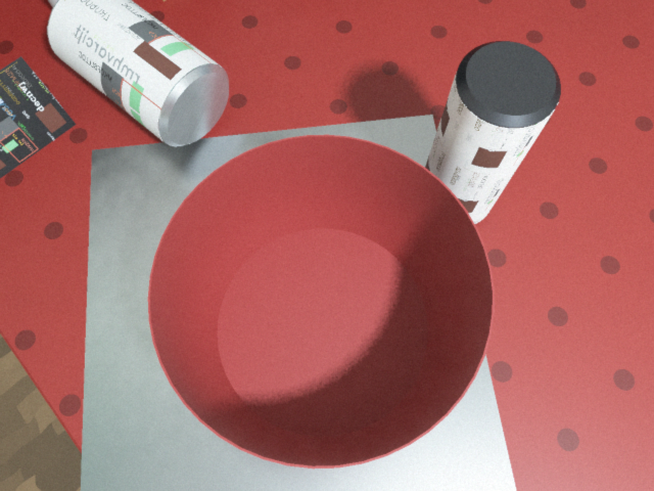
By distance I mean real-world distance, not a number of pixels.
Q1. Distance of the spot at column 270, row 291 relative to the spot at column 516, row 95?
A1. 19.5 cm

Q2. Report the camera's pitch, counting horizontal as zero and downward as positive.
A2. 69°

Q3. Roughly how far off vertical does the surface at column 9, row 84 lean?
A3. 27°

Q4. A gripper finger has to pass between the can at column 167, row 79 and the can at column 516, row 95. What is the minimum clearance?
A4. 15.1 cm

